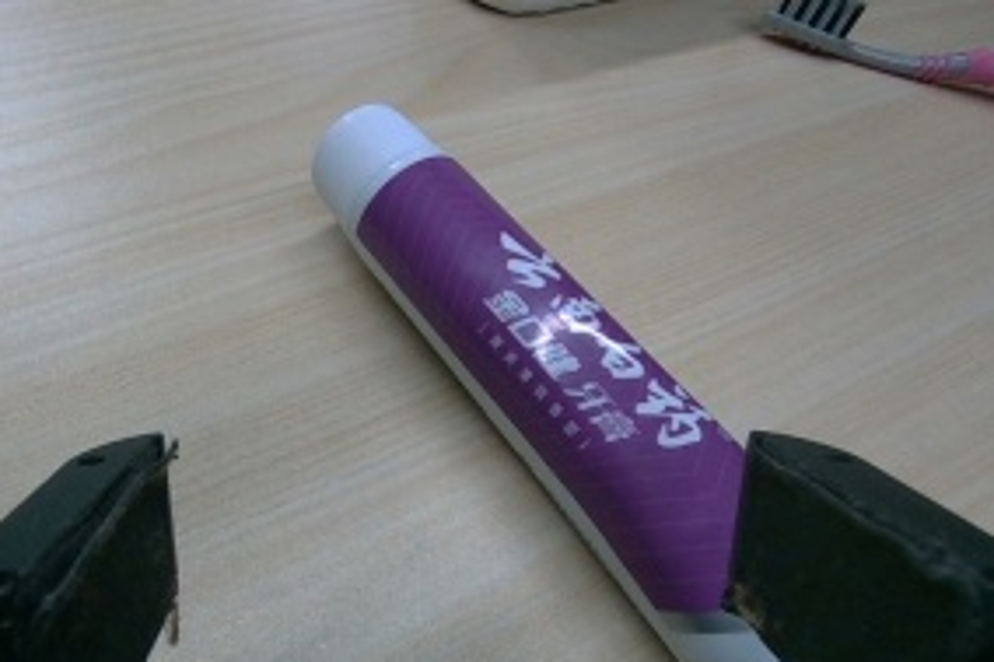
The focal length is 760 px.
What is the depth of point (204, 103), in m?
0.21
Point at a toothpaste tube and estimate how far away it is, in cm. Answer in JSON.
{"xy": [635, 460], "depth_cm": 13.3}
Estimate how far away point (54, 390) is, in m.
0.15
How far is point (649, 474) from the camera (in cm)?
13.1
